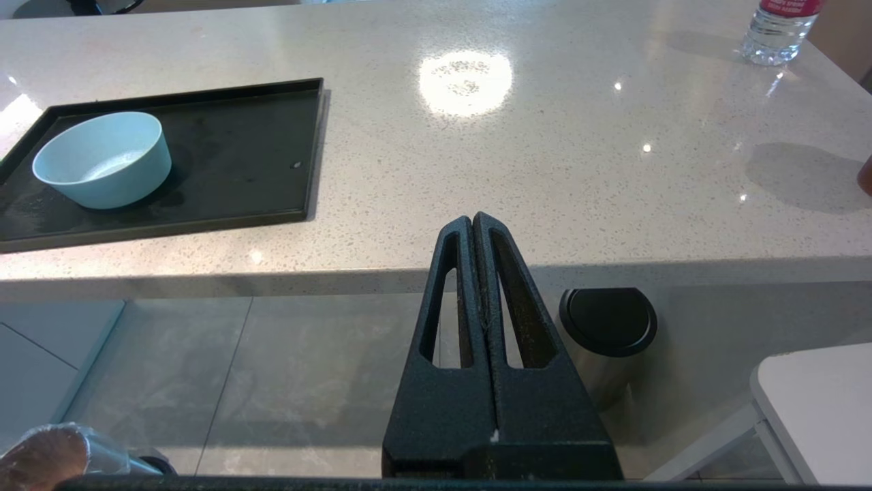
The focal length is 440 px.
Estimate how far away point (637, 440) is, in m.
1.064
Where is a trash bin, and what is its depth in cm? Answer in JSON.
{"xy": [607, 314], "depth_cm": 94.6}
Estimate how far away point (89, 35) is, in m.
0.739
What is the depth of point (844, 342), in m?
0.553
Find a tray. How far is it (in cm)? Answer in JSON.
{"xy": [240, 130], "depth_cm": 52.5}
